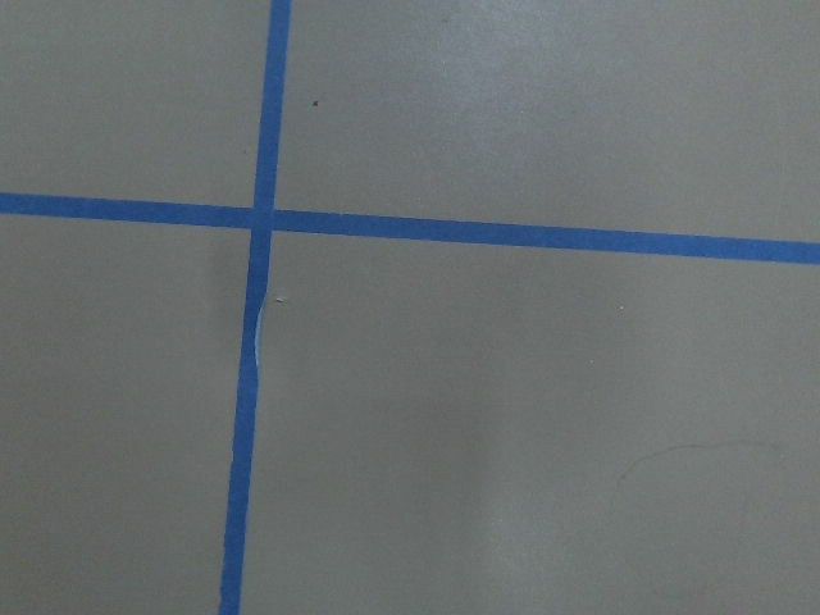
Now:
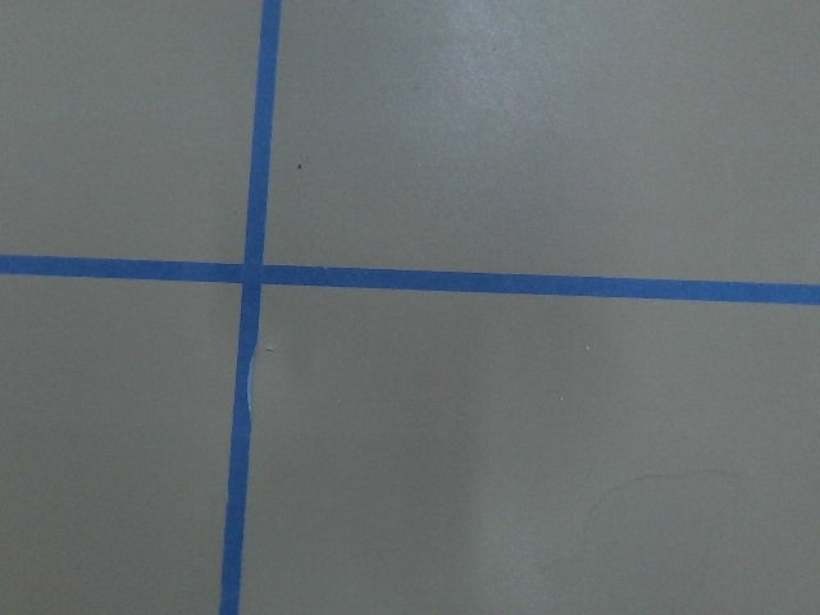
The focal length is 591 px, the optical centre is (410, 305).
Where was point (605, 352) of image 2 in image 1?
[640, 313]
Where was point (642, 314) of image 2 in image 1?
[681, 273]
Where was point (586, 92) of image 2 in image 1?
[629, 30]
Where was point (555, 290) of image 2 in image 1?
[588, 244]
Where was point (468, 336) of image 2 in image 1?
[493, 292]
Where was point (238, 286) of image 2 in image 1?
[247, 231]
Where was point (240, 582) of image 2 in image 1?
[244, 546]
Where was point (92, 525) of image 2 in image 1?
[87, 483]
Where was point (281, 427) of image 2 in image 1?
[290, 384]
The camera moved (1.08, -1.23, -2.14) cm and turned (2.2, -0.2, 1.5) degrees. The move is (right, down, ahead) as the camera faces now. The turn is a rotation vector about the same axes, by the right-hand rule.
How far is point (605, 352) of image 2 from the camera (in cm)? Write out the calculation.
Match in image 1: (640, 313)
Lens distortion: small
Without the rotation = (640, 313) rotated by (-2.2, 0.2, -1.5) degrees = (643, 330)
Disparity in x = 643 - 605 = 38 px
Pixels from centre = 643 - 410 = 233 px
Depth = (focal length * move right - pixels from centre * move ahead) / disparity = (591 * 1.08 - 233 * (-2.14)) / 38 = (638.28 - (-498.62)) / 38 = 1136.9 / 38 = 29.9 cm
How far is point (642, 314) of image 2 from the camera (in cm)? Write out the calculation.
Match in image 1: (681, 273)
Lens distortion: small
Without the rotation = (681, 273) rotated by (-2.2, 0.2, -1.5) degrees = (682, 289)
Disparity in x = 682 - 642 = 40 px
Pixels from centre = 682 - 410 = 272 px
Depth = (focal length * move right - pixels from centre * move ahead) / disparity = (591 * 1.08 - 272 * (-2.14)) / 40 = (638.28 - (-582.08)) / 40 = 1220.36 / 40 = 30.5 cm
